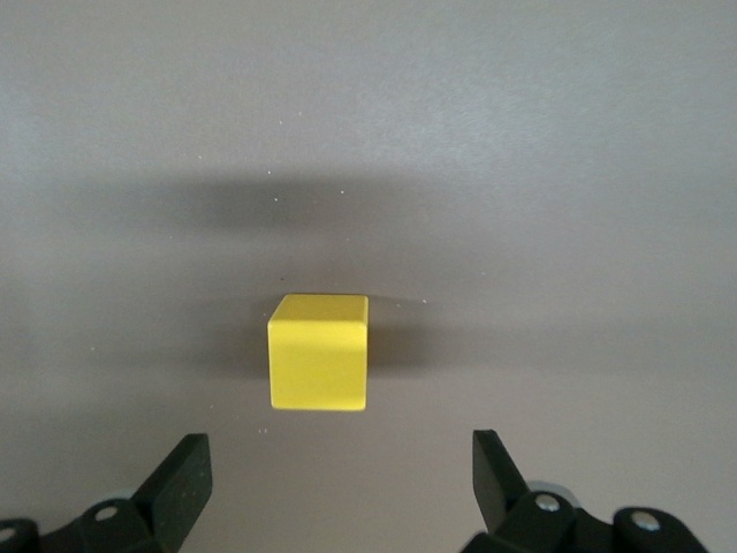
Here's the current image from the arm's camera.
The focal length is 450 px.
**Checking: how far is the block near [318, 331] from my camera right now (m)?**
0.223 meters.

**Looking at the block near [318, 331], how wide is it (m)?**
0.049 meters.

